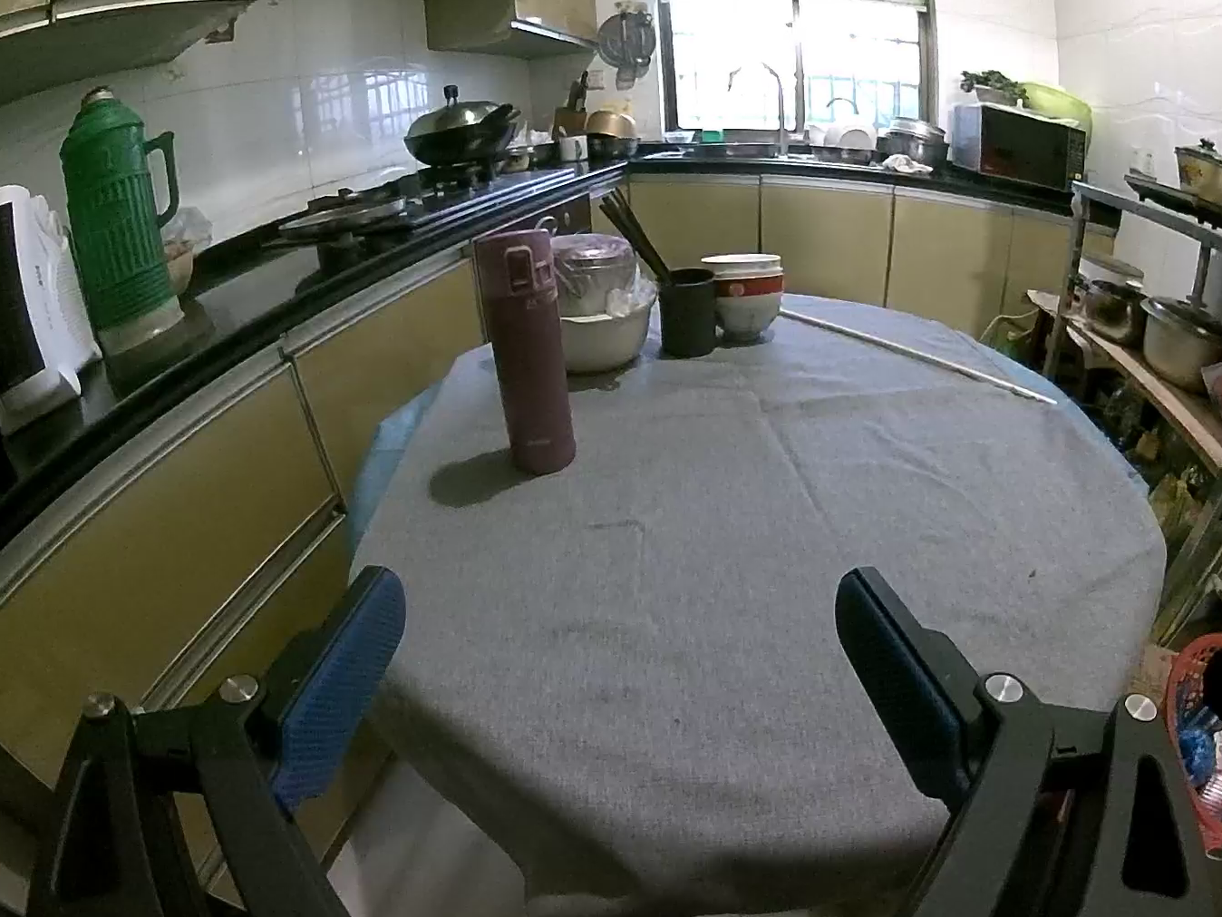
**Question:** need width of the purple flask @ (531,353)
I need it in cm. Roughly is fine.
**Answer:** Something like 6 cm.

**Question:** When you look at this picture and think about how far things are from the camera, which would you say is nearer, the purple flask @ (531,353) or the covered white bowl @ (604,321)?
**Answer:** It looks like the purple flask is nearer.

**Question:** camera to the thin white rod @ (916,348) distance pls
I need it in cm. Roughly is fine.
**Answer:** It's about 72 cm away.

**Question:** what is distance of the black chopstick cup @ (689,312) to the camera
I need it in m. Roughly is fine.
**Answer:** Close to 0.71 m.

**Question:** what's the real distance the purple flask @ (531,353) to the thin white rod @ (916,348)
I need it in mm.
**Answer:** approx 570 mm

